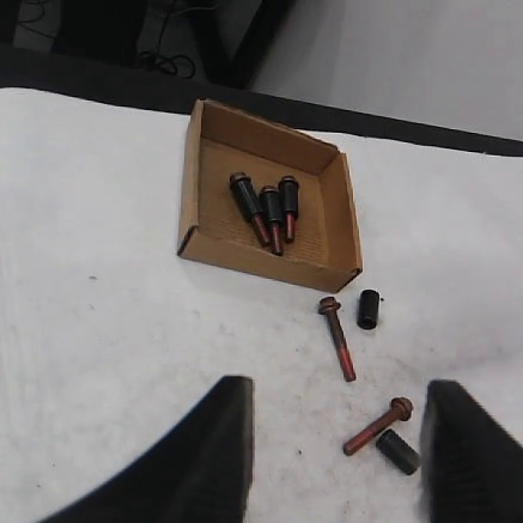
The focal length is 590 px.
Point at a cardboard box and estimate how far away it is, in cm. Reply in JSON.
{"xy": [265, 265], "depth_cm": 48.9}
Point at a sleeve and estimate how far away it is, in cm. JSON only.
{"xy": [369, 309], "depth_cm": 52.4}
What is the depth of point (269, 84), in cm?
172.0
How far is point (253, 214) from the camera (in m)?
0.524
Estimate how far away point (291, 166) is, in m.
0.606
